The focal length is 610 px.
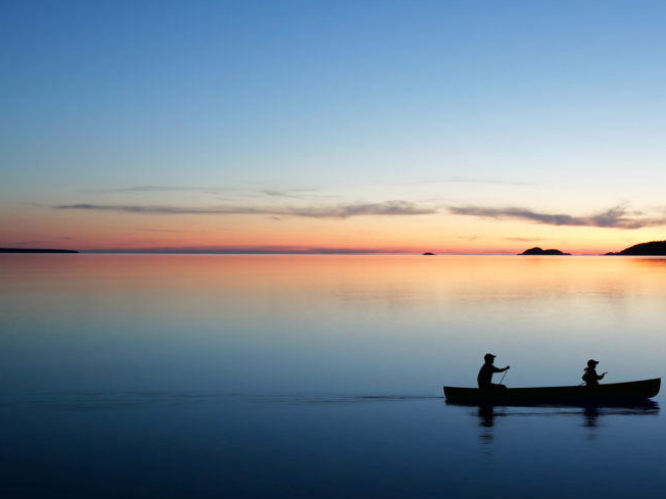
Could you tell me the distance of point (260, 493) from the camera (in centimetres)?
1604

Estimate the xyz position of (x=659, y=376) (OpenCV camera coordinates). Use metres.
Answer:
(16.90, 6.58, 30.61)

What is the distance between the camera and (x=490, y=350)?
3912cm

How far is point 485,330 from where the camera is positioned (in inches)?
1875

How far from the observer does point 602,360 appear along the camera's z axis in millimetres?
35791

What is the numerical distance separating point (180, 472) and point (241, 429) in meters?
4.68

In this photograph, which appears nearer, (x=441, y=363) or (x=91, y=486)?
(x=91, y=486)

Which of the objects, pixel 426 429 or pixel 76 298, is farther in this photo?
pixel 76 298

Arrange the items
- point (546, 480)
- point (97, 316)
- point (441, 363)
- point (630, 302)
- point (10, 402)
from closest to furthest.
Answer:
point (546, 480) < point (10, 402) < point (441, 363) < point (97, 316) < point (630, 302)

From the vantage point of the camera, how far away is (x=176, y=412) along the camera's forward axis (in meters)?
24.8

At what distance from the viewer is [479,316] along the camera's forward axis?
56326 mm

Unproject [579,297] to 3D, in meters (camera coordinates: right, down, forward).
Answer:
(31.93, 6.28, 76.80)

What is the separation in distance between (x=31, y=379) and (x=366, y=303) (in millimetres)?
41785

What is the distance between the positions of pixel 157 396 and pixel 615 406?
753 inches

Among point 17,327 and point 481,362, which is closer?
point 481,362

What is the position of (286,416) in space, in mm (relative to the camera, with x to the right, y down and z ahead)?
(-1702, 6398, 24041)

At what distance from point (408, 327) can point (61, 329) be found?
26581 mm

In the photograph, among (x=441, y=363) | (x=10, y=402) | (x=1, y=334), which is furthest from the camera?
(x=1, y=334)

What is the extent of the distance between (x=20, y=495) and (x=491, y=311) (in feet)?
165

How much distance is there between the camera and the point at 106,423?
2319cm

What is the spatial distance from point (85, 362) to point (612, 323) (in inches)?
1606

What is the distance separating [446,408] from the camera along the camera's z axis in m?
24.4

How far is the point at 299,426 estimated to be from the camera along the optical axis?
2259 centimetres
